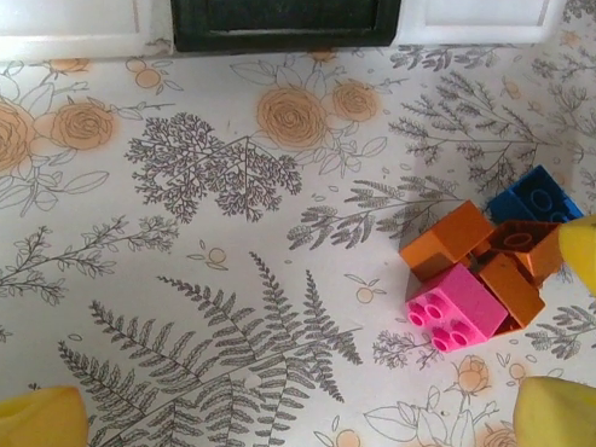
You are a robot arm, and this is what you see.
Would you say the orange-brown brick at (459, 233) is narrower than 1.3in?
Yep
Take the pink brick at (462, 314) as the reference point: in the frame, is the blue brick at (534, 197) up or down from it?
Up
If the robot picked up the pink brick at (462, 314) and carried it over to the orange brick at (530, 242), would it move up or down in the image?
Up
is the pink brick at (462, 314) down or up from the orange-brown brick at (459, 233) in the photo? one word answer
Down
